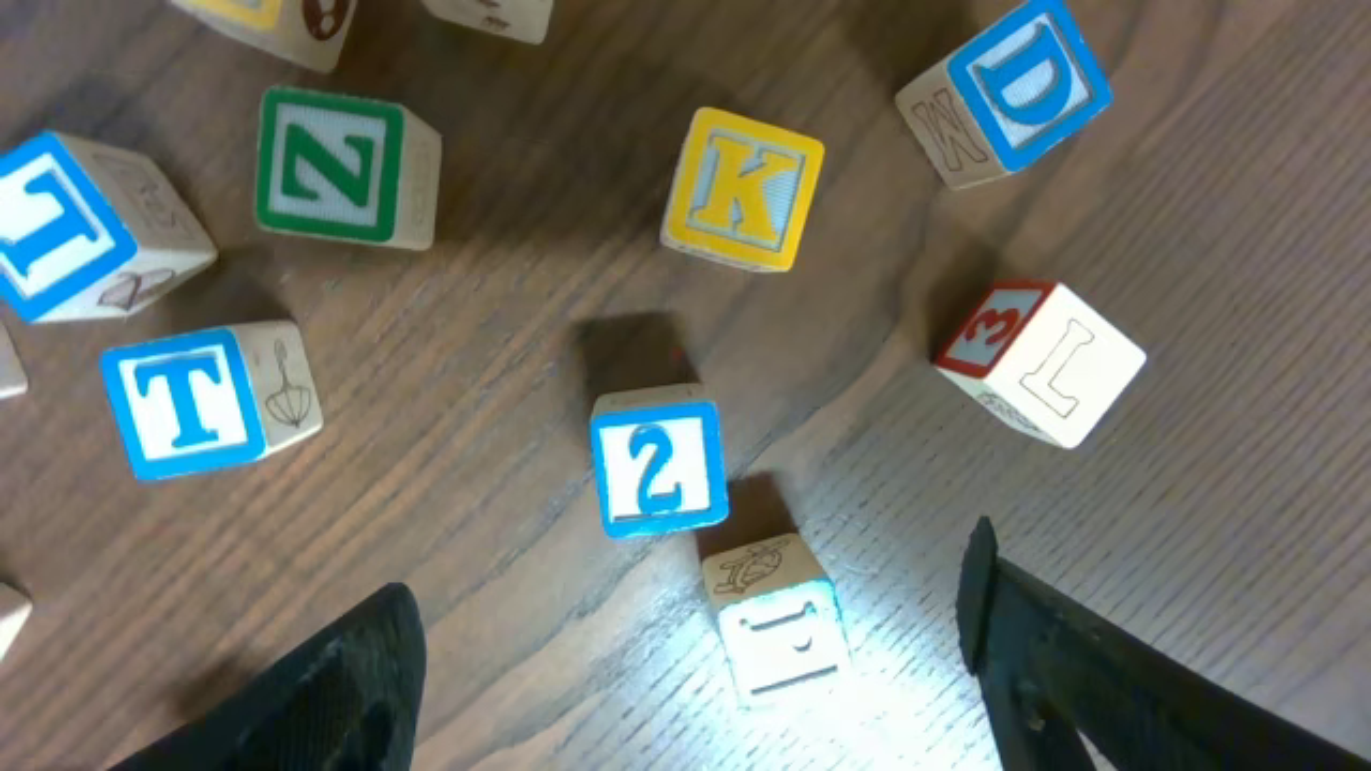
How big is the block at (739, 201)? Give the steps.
Physical span ≈ 3.1 cm
Endpoints: (722, 261), (762, 123)
Span in the image = √((762 − 722)² + (261 − 123)²) = 144 px
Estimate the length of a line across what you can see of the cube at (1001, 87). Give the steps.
Physical span ≈ 3.0 cm
Endpoints: (970, 43), (1045, 150)
Span in the image = √((1045 − 970)² + (150 − 43)²) = 131 px
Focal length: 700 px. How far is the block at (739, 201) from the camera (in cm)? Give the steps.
Distance = focal length × physical span ÷ span in the image = 700 × 3.1 ÷ 144 = 15.1 cm
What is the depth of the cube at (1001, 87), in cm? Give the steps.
Distance = focal length × physical span ÷ span in the image = 700 × 3.0 ÷ 131 = 16.0 cm
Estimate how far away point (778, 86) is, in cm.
18.2
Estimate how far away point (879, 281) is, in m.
0.19
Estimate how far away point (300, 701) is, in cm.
6.7
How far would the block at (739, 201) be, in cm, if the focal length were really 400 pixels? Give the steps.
Distance = focal length × physical span ÷ span in the image = 400 × 3.1 ÷ 144 = 8.6 cm
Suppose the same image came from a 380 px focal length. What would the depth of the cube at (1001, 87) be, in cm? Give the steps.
Distance = focal length × physical span ÷ span in the image = 380 × 3.0 ÷ 131 = 8.7 cm
